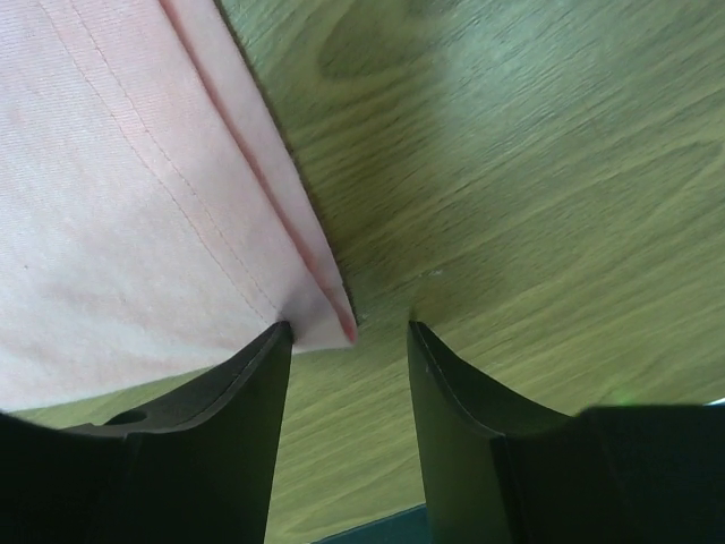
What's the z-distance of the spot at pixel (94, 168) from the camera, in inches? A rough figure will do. 5
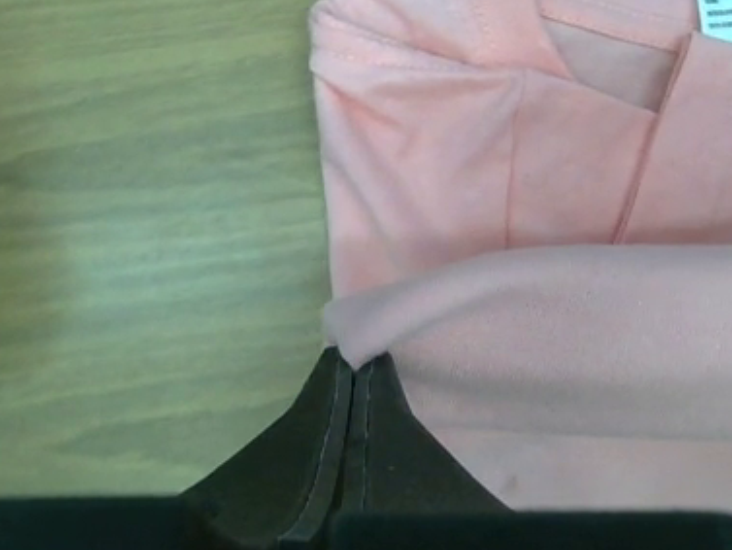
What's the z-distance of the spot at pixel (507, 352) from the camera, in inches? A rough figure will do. 6
